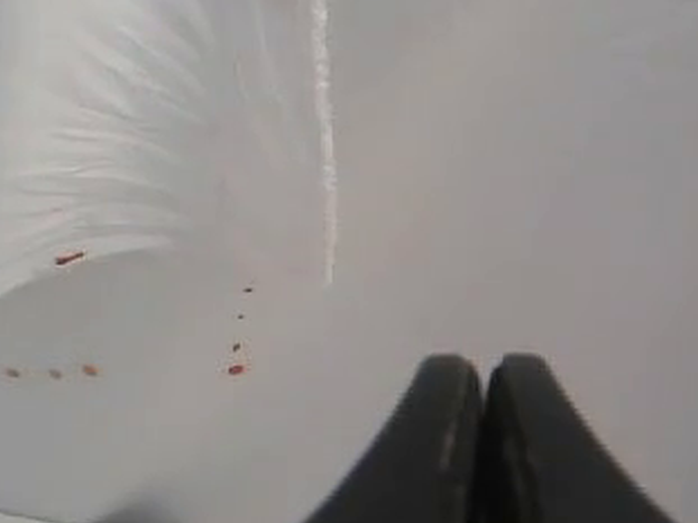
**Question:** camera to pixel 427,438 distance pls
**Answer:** roughly 97 mm

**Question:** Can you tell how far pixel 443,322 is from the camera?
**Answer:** roughly 636 mm

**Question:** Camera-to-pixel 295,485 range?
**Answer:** roughly 716 mm

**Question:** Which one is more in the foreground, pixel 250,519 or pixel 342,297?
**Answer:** pixel 342,297

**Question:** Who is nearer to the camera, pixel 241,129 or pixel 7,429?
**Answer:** pixel 241,129

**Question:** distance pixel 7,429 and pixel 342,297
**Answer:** roughly 228 mm

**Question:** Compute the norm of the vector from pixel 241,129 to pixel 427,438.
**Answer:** roughly 496 mm

